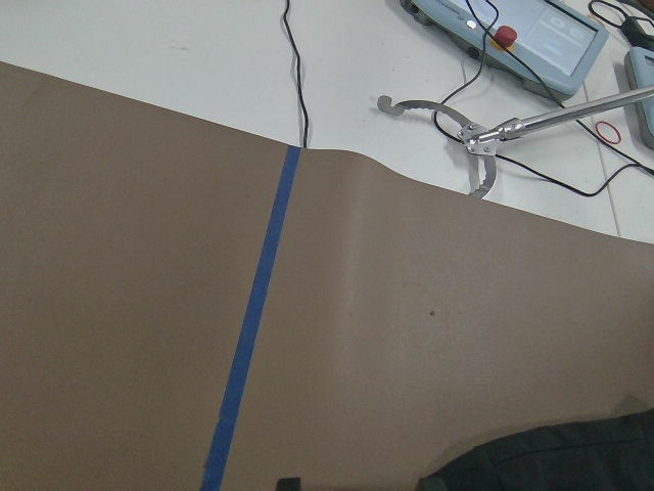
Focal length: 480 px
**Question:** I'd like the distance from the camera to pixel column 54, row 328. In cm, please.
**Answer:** Depth: 26.8 cm.

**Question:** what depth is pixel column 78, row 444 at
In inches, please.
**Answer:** The depth is 9.6 in.

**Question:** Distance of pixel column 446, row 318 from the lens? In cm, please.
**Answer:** Pixel column 446, row 318 sits about 33.4 cm away.

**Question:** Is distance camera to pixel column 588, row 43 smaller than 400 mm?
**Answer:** No

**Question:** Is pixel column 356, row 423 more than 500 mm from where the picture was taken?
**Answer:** No

